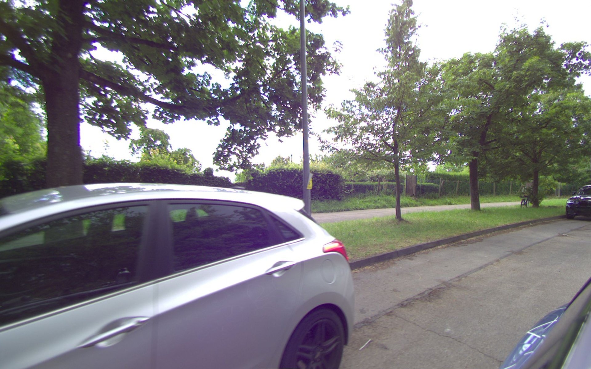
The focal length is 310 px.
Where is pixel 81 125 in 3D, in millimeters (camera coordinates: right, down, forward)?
(-3369, -854, 4896)

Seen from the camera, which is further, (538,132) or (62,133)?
(538,132)

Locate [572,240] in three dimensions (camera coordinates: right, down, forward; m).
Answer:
(7.73, 1.59, 8.41)

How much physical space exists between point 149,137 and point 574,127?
26044 millimetres

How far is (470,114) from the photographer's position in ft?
40.7

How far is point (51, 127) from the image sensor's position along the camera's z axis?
465cm

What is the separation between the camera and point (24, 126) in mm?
18120

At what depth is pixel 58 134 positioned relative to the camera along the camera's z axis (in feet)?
15.3

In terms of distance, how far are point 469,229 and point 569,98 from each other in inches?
388

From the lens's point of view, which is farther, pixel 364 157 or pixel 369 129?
pixel 364 157

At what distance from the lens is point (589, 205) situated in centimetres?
1371

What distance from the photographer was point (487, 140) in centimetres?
1501

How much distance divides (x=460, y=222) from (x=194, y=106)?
918 cm

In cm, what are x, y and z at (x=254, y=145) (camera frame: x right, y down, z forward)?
(-97, -89, 800)

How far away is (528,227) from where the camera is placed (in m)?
11.1

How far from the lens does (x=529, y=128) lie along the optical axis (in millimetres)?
14008

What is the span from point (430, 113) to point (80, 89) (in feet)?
34.6

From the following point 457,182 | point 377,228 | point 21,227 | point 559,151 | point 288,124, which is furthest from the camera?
point 457,182

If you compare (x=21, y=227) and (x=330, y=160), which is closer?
(x=21, y=227)

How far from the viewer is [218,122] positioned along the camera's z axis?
7.32 meters

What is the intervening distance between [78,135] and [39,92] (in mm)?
6971

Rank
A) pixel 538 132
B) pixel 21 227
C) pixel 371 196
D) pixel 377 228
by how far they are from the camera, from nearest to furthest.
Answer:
pixel 21 227
pixel 377 228
pixel 538 132
pixel 371 196

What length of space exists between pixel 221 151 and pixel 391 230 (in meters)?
5.10
